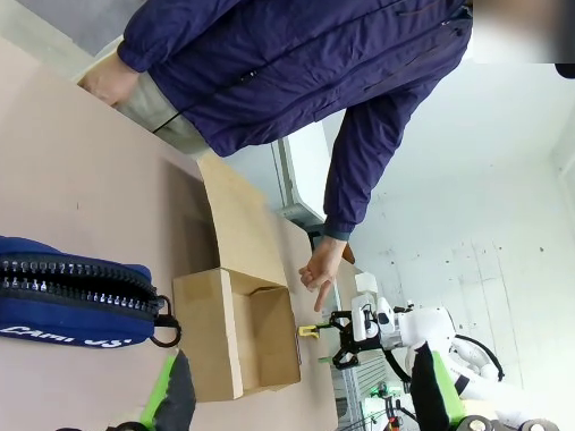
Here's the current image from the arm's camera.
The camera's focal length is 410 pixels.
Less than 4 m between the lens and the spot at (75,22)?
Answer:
Yes
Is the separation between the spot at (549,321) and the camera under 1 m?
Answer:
No
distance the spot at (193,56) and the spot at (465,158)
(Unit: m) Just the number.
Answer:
2.82
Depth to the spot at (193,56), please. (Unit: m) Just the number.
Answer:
0.64
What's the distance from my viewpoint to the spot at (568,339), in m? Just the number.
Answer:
2.78
